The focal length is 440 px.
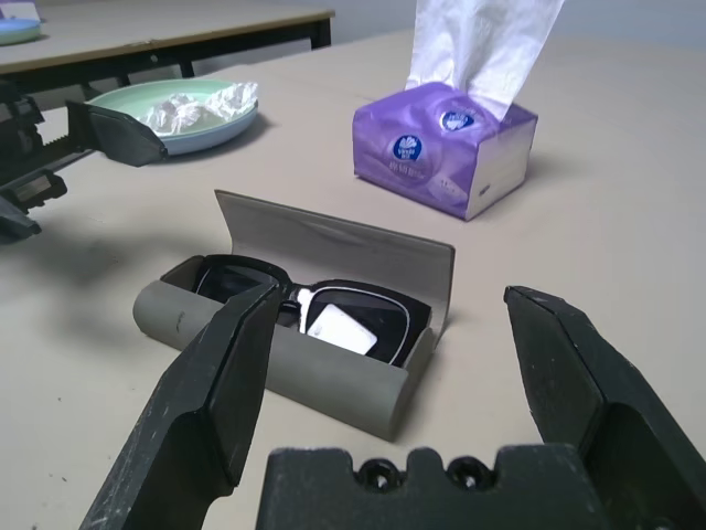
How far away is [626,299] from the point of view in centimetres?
25.7

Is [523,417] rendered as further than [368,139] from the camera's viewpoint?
No

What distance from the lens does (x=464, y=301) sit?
25.9 cm

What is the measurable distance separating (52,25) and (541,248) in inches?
59.27

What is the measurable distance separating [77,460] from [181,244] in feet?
0.542

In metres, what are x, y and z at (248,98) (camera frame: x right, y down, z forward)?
(-0.111, -0.182, 0.486)

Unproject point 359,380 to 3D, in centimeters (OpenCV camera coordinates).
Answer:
(0.5, 5.0, 18.4)

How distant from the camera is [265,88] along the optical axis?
65.2cm

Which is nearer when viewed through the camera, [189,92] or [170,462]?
[170,462]

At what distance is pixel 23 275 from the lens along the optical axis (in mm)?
287

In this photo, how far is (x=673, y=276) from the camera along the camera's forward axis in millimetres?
273

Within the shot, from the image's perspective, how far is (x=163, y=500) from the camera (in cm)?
6.8

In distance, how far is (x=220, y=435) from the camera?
80 millimetres

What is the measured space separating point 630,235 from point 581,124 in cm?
24.4

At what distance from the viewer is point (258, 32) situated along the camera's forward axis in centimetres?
123.3

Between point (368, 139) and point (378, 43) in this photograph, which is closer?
point (368, 139)

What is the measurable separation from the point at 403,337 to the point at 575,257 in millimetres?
158

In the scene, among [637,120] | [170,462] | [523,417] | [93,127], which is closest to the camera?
[170,462]

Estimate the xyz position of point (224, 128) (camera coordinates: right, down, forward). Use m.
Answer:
(-0.127, -0.137, 0.447)

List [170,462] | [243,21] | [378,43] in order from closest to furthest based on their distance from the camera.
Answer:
[170,462], [378,43], [243,21]

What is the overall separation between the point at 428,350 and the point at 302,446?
2.96 inches

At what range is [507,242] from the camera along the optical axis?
31.0 centimetres

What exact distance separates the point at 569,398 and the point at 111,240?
0.323 metres
